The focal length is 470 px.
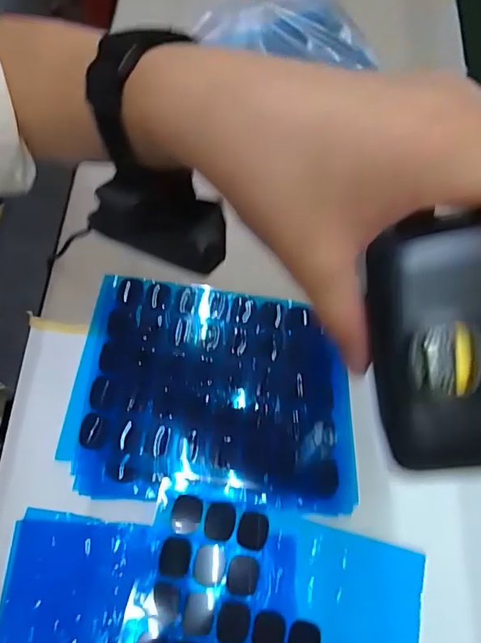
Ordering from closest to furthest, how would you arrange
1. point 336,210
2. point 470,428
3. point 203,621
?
point 336,210
point 470,428
point 203,621

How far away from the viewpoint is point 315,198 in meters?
0.135

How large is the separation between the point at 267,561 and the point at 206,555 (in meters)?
0.040

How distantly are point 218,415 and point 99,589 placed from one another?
13.6 cm

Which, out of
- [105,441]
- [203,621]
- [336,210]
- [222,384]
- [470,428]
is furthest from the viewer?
[222,384]

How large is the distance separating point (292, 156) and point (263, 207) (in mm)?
16

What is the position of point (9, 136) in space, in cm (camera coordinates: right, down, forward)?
(-11.9, -9.3, 24.0)

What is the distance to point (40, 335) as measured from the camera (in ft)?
1.132

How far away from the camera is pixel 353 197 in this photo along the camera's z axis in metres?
0.133

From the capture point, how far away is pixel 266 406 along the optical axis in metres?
0.339

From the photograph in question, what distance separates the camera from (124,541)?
288mm

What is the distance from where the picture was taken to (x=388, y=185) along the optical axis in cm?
12.9

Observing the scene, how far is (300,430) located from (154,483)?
10.9cm

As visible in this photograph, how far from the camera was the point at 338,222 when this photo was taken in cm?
13.8

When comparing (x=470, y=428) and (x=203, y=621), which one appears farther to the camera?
(x=203, y=621)

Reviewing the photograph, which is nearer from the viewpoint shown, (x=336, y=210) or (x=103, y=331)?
(x=336, y=210)

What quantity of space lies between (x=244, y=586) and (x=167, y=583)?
0.161 ft

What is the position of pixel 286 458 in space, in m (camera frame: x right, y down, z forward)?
(0.031, 0.097, 0.323)

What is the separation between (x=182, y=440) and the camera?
32.1 centimetres

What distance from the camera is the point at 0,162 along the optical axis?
25.1 centimetres

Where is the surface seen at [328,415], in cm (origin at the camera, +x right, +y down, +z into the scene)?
(6.2, 7.0, 34.0)

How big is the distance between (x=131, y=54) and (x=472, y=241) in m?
0.129

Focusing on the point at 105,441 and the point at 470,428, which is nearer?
the point at 470,428
